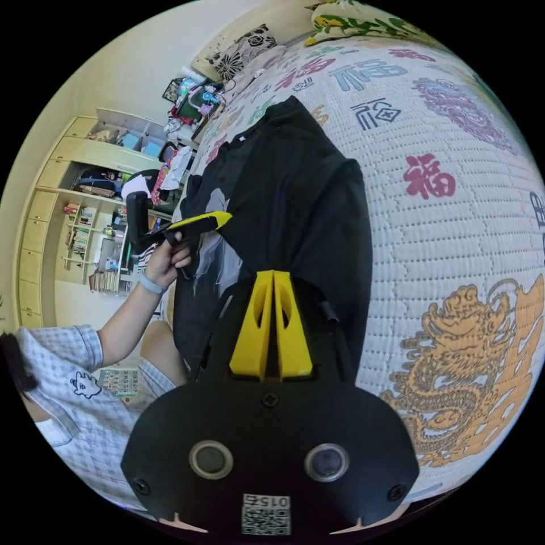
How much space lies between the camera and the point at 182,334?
44.4 cm

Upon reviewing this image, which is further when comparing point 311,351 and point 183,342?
point 183,342

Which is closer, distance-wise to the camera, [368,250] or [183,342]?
[368,250]

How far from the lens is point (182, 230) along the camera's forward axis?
0.777 feet

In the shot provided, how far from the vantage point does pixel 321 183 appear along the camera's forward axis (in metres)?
0.156

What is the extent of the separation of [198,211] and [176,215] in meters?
0.510

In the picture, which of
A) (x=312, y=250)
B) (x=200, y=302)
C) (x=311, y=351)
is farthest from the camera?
(x=200, y=302)

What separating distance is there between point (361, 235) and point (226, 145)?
0.507m

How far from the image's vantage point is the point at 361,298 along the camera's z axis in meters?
0.127

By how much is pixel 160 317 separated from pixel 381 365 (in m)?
0.889

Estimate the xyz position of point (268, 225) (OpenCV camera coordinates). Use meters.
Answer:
(-0.007, -0.070, 0.207)

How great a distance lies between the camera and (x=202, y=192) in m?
0.468

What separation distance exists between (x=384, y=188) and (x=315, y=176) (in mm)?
80

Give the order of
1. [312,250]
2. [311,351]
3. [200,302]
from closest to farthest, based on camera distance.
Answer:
[311,351], [312,250], [200,302]

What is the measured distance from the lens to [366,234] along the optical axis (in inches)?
5.10

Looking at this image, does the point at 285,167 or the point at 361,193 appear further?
the point at 285,167

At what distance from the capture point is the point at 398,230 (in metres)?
0.112

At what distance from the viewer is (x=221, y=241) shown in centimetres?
31.7

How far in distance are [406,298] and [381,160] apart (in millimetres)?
144

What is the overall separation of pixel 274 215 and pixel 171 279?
0.243m

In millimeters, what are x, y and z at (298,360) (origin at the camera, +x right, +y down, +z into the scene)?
(11, 35, 63)

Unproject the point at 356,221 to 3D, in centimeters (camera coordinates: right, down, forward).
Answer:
(7.9, -5.4, 13.5)

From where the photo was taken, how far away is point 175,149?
4.413 ft
